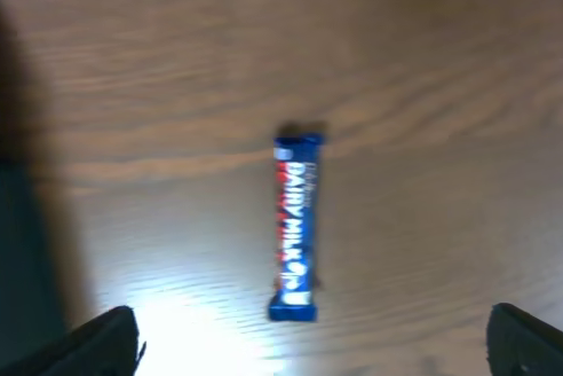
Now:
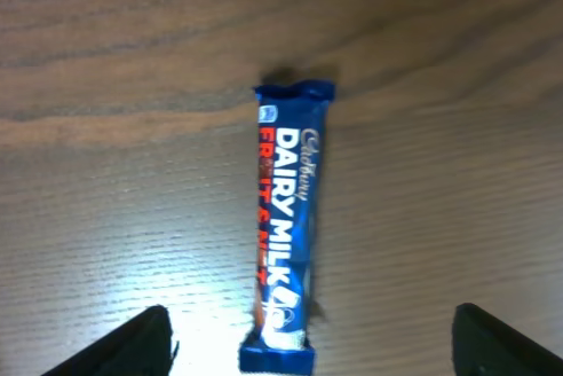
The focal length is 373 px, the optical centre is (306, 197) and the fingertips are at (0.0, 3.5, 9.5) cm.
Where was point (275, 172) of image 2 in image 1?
[288, 190]
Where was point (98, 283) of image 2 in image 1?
[172, 268]
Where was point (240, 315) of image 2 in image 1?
[265, 287]
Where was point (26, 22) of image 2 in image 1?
[127, 101]
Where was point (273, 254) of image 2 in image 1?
[288, 241]
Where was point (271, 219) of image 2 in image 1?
[285, 219]
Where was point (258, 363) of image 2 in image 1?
[278, 316]
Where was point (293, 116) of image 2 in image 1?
[298, 155]
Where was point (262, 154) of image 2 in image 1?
[279, 179]
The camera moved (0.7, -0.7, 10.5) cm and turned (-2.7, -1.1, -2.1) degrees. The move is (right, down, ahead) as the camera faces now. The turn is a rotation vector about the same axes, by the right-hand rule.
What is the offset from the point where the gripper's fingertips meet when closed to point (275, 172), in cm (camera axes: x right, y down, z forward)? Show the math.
Match in image 1: (288, 190)
Lens distortion: small
Corrected for the turn = (288, 190) rotated by (2.7, 1.1, 2.1) degrees = (296, 172)
Disparity in x = 296 - 275 = 21 px
Pixels from centre = 296 - 306 = -10 px
Depth = (focal length · move right - pixels from centre · move ahead) / disparity = (373 · 0.7 - (-10) · 10.5) / 21 = (261.1 - (-105)) / 21 = 366.1 / 21 = 17.4 cm
Right of the camera = (x - centre x) · depth / focal length = (275 - 306) · 17.4 / 373 = -1.4 cm
Down from the camera = (y - centre y) · depth / focal length = (172 - 197) · 17.4 / 373 = -1.2 cm
Offset = (right, down, depth) - fingertips = (-1.4, -1.2, 17.4) - (0.0, 3.5, 9.5) = (-1.4, -4.7, 7.9) cm
Between the fingers? no
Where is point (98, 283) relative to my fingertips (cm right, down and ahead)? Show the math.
Match in image 1: (172, 268)
Lens distortion: small
Corrected for the turn = (172, 268) rotated by (2.7, 1.1, 2.1) degrees = (179, 245)
Disparity in x = 179 - 98 = 81 px
Pixels from centre = 179 - 306 = -127 px
Depth = (focal length · move right - pixels from centre · move ahead) / disparity = (373 · 0.7 - (-127) · 10.5) / 81 = (261.1 - (-1333.5)) / 81 = 1594.6 / 81 = 19.7 cm
Right of the camera = (x - centre x) · depth / focal length = (98 - 306) · 19.7 / 373 = -11.0 cm
Down from the camera = (y - centre y) · depth / focal length = (283 - 197) · 19.7 / 373 = 4.5 cm
Offset = (right, down, depth) - fingertips = (-11.0, 4.5, 19.7) - (0.0, 3.5, 9.5) = (-11.0, 1.0, 10.2) cm
Between the fingers? no
